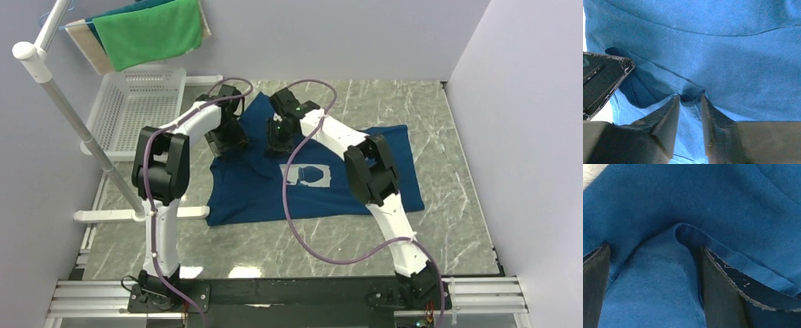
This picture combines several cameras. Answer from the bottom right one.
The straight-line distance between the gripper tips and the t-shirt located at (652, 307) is 0.055 m.
